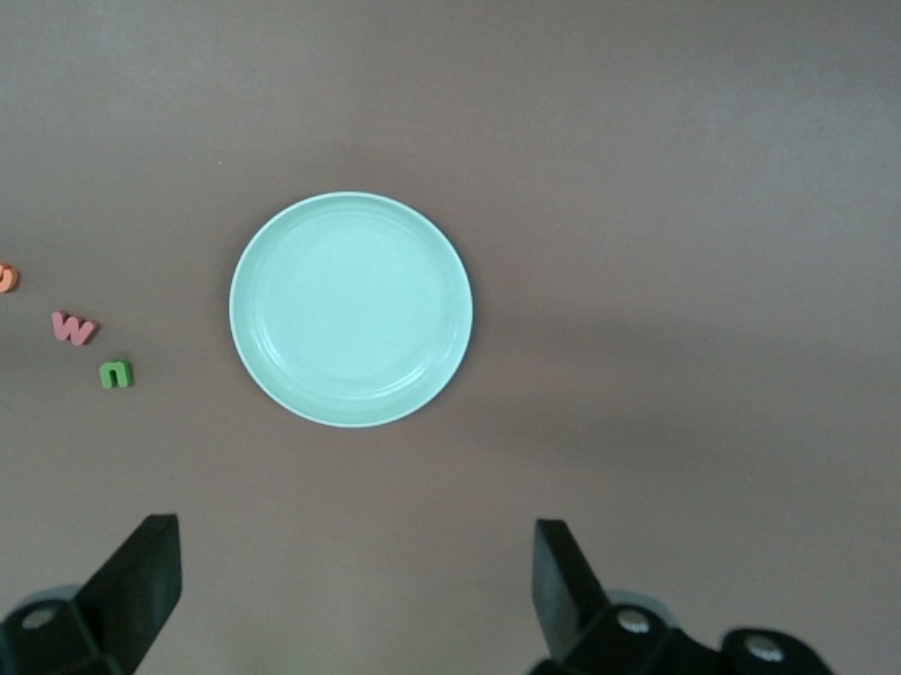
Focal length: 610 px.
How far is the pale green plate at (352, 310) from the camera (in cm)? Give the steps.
Physical size: about 20.0 cm
Edges: (229, 310), (473, 310)
Size in pixels = 473 - 229 = 244 px
Depth = focal length * physical size / size in pixels = 610 * 20.0 / 244 = 50.0 cm
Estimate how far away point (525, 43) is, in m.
0.475
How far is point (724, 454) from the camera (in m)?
0.553
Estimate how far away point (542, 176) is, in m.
0.498
